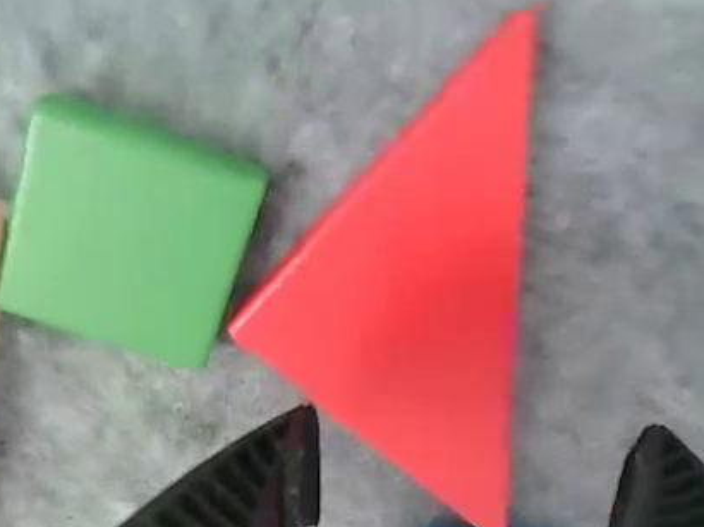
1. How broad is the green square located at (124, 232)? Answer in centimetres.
3.5 centimetres
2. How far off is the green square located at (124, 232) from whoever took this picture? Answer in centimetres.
I'd say 12.2 centimetres.
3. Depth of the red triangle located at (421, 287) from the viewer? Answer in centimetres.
It's about 12.5 centimetres away.
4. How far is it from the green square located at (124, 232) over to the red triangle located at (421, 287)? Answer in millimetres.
I'd say 48 millimetres.
